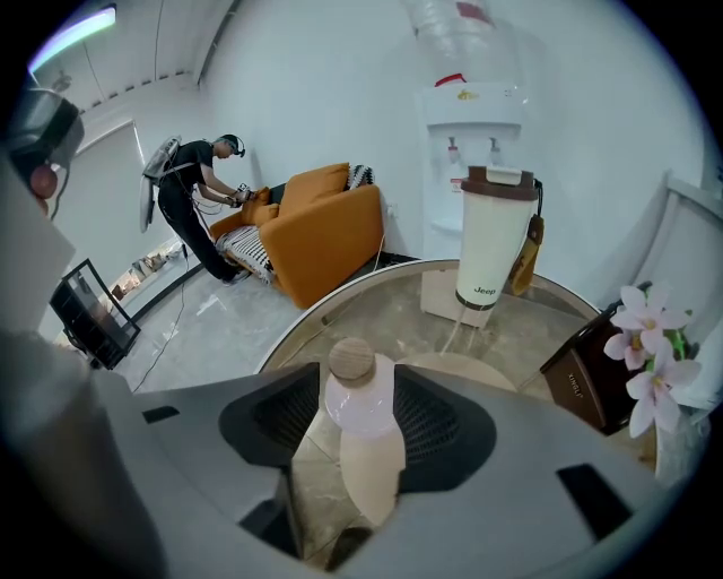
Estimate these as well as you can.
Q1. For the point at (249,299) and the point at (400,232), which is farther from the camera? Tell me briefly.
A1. The point at (249,299), by depth.

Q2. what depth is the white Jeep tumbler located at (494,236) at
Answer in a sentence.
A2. Its depth is about 15.3 cm.

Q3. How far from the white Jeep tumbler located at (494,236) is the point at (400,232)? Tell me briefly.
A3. Estimated: 86.3 cm.

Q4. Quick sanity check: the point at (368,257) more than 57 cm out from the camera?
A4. Yes

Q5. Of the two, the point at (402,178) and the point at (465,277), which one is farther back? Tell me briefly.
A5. Probably the point at (402,178).

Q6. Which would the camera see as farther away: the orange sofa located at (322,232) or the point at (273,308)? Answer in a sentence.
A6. The point at (273,308) lies farther out.

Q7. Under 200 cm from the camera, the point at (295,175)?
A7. Yes

